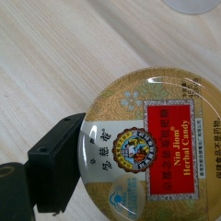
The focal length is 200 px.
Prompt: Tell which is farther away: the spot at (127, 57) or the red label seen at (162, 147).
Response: The spot at (127, 57).

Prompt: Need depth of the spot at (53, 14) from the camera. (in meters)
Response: 0.167m.

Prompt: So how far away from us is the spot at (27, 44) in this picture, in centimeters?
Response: 16.6cm.

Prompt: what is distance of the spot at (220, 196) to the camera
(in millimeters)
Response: 66mm.

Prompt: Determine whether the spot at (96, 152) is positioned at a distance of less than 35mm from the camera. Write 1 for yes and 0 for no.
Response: 0

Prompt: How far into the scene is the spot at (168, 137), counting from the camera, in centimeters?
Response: 7.0cm.

